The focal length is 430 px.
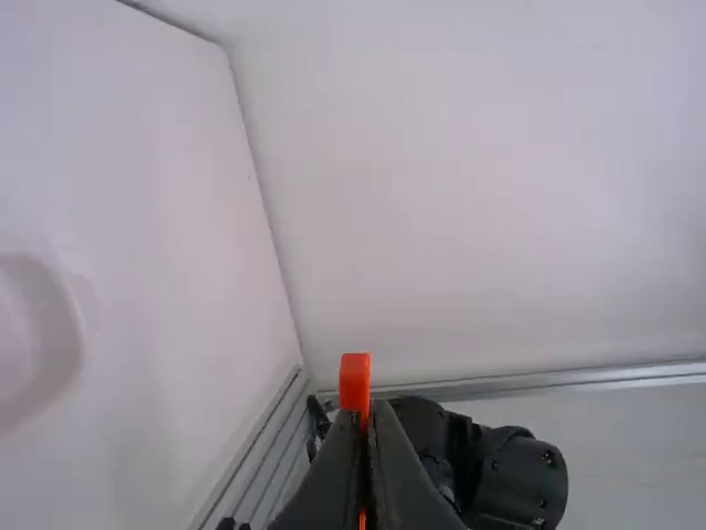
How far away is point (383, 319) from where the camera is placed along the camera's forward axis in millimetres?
951

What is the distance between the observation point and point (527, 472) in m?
0.276

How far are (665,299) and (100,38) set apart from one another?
101.4cm

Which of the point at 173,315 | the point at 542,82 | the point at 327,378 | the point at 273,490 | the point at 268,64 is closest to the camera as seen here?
the point at 173,315

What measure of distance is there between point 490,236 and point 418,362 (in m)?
0.319

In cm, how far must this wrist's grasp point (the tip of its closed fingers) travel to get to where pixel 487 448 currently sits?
22.0

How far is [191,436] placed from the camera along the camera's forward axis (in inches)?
22.96

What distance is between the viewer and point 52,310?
38.2cm

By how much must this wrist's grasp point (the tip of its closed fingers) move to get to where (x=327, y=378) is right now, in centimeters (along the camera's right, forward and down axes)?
(-8.3, 90.9, 21.9)

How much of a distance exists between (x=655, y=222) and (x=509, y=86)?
0.371 meters

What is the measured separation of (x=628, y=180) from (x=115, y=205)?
834mm

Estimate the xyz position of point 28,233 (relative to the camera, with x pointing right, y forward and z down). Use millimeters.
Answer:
(-311, 397, -33)

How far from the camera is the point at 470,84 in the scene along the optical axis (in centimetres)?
79.1

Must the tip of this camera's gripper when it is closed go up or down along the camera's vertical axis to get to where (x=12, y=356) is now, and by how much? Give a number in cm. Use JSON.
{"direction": "down", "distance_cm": 4.0}

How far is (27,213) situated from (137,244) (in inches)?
5.56

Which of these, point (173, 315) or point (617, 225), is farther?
point (617, 225)

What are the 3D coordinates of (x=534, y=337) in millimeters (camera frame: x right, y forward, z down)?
(359, 895, 142)

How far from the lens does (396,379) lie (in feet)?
3.220

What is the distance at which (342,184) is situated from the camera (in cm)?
89.1

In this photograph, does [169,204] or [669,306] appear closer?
[169,204]

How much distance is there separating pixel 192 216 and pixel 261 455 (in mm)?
401

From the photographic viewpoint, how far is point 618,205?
0.798m

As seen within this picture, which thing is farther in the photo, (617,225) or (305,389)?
(305,389)

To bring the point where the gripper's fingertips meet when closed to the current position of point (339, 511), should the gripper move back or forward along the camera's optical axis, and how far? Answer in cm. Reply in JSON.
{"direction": "back", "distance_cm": 4.0}

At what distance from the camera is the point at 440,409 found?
1.005ft

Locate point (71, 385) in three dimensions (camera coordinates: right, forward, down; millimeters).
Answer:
(-257, 377, 103)

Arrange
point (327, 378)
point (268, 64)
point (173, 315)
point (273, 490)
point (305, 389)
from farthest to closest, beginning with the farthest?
point (327, 378), point (305, 389), point (268, 64), point (273, 490), point (173, 315)
